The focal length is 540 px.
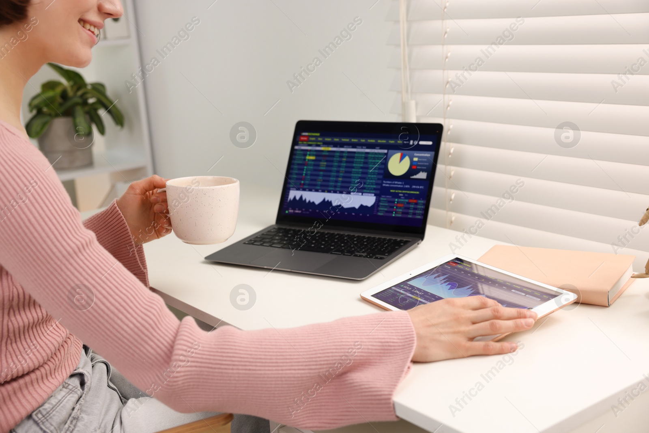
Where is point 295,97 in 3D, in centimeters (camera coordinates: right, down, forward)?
(-9, -35, 160)

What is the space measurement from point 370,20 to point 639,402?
1043mm

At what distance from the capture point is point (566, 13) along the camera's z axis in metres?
1.02

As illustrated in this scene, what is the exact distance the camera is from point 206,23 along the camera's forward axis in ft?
5.90

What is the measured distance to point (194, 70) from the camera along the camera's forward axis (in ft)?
6.26

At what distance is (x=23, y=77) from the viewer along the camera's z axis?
0.79 meters

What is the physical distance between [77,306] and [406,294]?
47 cm

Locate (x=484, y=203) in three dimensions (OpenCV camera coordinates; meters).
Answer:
(0.37, -0.03, 1.25)

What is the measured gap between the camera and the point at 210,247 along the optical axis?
1154 millimetres

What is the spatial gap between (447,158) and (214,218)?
0.63 metres

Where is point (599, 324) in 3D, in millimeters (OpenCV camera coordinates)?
(392, 153, 764)

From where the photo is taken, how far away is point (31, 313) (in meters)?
0.71

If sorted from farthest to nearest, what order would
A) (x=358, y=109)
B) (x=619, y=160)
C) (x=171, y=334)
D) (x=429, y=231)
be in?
(x=358, y=109) > (x=429, y=231) > (x=619, y=160) > (x=171, y=334)

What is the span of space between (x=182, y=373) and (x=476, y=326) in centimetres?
37

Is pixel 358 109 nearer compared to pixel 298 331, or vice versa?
pixel 298 331

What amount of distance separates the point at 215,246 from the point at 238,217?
7.4 inches

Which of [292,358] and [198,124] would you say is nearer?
[292,358]

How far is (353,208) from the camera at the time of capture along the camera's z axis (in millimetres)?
1164

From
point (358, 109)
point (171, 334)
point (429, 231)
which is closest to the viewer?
point (171, 334)

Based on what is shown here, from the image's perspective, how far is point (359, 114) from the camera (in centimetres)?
146

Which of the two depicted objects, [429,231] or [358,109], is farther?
[358,109]

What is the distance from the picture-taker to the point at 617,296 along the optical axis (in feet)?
2.74

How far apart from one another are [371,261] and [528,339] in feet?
1.10
